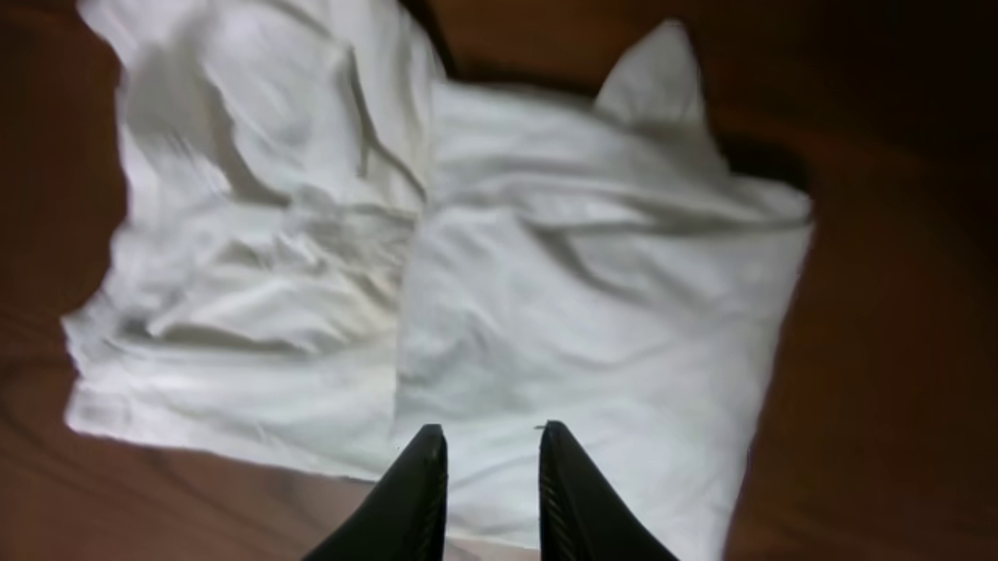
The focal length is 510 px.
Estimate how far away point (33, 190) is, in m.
0.298
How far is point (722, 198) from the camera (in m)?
0.205
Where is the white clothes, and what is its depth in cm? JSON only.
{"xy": [545, 281], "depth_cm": 21.0}
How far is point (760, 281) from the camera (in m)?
0.203
